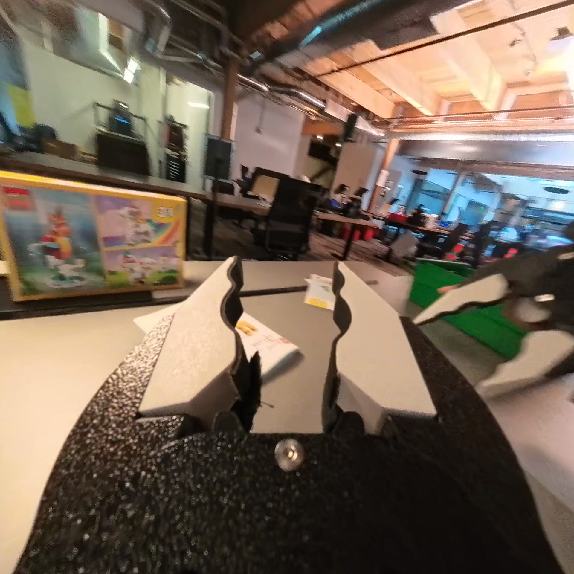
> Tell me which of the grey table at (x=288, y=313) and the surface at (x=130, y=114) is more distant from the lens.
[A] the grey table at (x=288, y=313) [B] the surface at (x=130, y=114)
[B] the surface at (x=130, y=114)
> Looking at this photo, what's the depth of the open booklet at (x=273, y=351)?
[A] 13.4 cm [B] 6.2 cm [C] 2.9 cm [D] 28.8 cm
[D] 28.8 cm
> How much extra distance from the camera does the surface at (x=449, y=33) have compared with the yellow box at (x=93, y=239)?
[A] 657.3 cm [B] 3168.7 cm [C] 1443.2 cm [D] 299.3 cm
[D] 299.3 cm
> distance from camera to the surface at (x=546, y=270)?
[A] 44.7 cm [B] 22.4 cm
[B] 22.4 cm
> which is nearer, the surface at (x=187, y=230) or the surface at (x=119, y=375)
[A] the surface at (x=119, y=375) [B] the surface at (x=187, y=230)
[A] the surface at (x=119, y=375)
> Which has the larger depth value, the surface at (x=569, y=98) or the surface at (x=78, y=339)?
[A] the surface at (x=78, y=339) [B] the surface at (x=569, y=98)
[B] the surface at (x=569, y=98)
